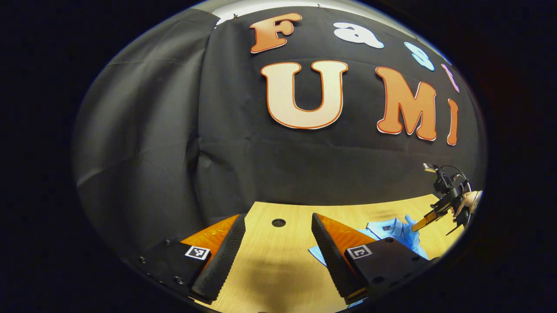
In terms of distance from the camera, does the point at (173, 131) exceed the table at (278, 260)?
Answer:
yes
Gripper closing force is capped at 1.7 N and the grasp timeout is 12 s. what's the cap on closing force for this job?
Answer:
1.7 N
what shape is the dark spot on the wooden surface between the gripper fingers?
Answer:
It looks round, slightly oval from this angle.
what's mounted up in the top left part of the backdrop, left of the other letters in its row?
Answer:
A letter F
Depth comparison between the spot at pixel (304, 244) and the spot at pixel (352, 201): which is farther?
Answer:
the spot at pixel (352, 201)
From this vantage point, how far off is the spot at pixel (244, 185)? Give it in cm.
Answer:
62.6 centimetres
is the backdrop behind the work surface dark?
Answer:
Yes, it's black.
